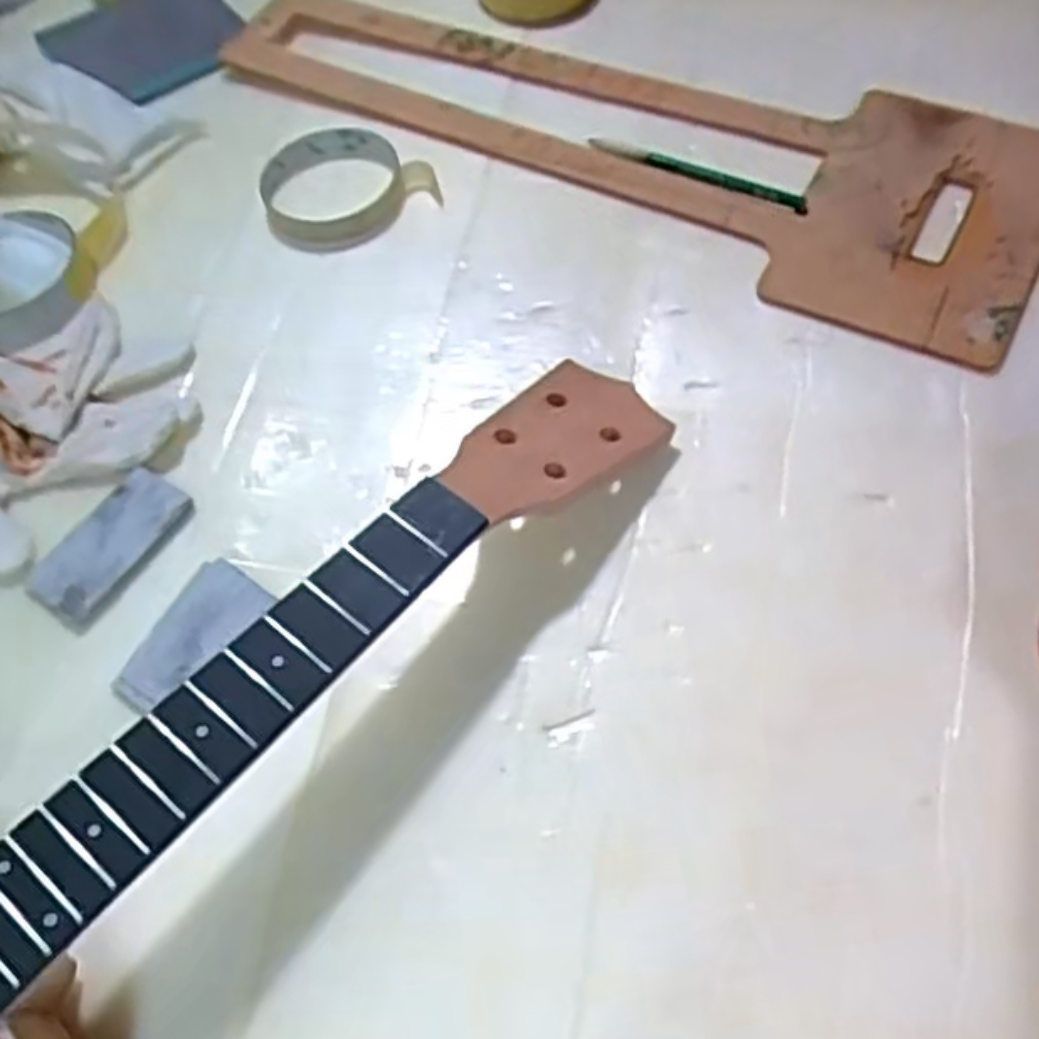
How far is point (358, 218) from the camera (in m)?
0.623
